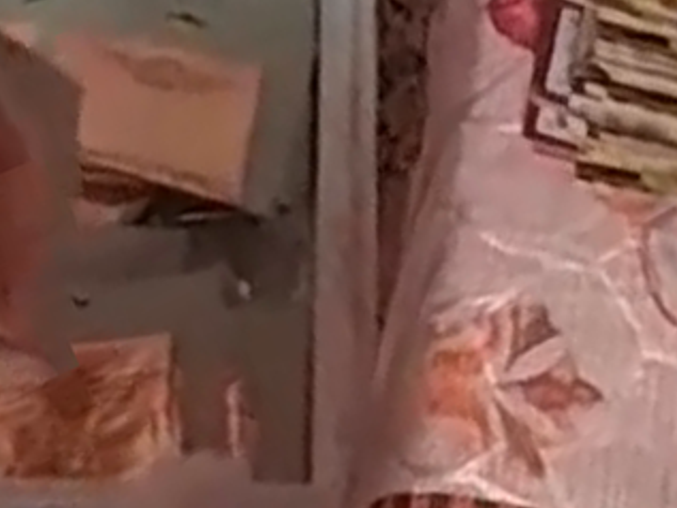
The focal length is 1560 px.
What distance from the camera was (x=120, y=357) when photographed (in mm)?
983

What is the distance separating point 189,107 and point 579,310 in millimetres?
715

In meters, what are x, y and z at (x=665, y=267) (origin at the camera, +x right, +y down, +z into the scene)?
(0.072, 0.003, 0.343)

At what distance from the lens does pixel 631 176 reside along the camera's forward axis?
34.7cm

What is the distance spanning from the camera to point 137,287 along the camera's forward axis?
1.005m

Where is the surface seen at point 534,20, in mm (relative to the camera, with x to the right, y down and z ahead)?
(47, -55, 365)

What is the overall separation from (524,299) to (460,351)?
0.018 m

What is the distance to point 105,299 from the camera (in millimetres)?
995

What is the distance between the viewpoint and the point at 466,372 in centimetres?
33.2

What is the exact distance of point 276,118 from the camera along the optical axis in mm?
1054

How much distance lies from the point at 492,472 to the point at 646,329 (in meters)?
0.047

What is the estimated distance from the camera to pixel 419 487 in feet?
1.073

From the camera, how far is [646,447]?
0.329 m

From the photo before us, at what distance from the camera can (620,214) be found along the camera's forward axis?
1.138ft

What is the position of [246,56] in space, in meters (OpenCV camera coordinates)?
(-0.064, -0.137, 1.079)
